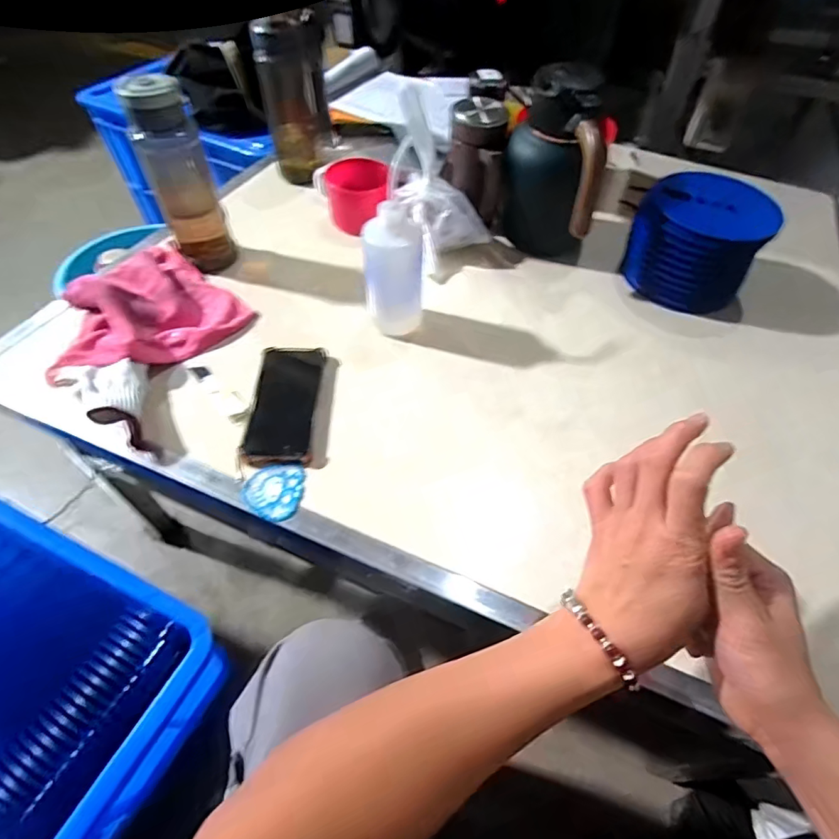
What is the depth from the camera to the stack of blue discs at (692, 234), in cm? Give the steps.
Edges: (731, 177), (665, 307)
Actual size parallel to the image plane ≈ 21.4 cm
Size in the image = √((731 − 665)² + (307 − 177)²) = 146 px
Focal length ≈ 490 px
Distance from the camera = focal length × actual size / size in the image = 490 × 21.4 / 146 = 71.8 cm
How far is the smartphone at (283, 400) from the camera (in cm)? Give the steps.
Edges: (290, 348), (271, 464)
Actual size parallel to the image plane ≈ 13.5 cm
Size in the image = √((290 − 271)² + (464 − 348)²) = 118 px
Distance from the camera = focal length × actual size / size in the image = 490 × 13.5 / 118 = 56.1 cm
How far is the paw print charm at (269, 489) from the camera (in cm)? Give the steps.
Edges: (240, 493), (304, 493)
Actual size parallel to the image plane ≈ 6.5 cm
Size in the image = 304 − 240 = 64 px
Distance from the camera = focal length × actual size / size in the image = 490 × 6.5 / 64 = 49.8 cm
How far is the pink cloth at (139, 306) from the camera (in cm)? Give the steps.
Edges: (50, 385), (241, 299)
Actual size parallel to the image plane ≈ 26.0 cm
Size in the image = √((241 − 50)² + (385 − 299)²) = 209 px
Distance from the camera = focal length × actual size / size in the image = 490 × 26.0 / 209 = 61.0 cm
